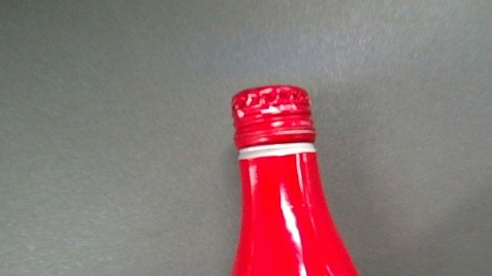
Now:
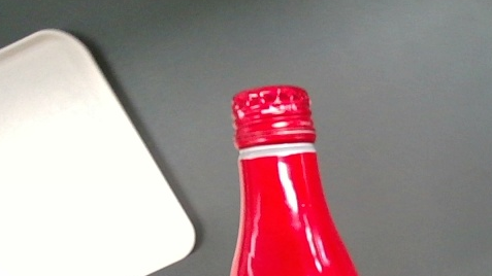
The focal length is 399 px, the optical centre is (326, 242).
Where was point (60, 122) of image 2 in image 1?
out of view
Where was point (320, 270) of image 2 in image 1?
moved
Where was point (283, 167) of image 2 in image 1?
moved
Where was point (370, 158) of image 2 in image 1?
out of view
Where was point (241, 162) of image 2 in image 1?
moved
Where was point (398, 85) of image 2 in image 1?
out of view
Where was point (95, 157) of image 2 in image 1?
out of view
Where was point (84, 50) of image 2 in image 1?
out of view
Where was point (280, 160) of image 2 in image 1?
moved
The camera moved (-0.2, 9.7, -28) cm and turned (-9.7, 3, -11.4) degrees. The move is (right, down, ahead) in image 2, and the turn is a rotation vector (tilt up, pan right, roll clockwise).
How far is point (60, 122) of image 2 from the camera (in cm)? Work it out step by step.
Same point in image 1: out of view, so can't triangulate
Depth by eye ~ 41.9 cm
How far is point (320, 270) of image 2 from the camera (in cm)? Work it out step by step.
Same point in image 1: it moved, so can't triangulate
Depth by eye ~ 12.0 cm
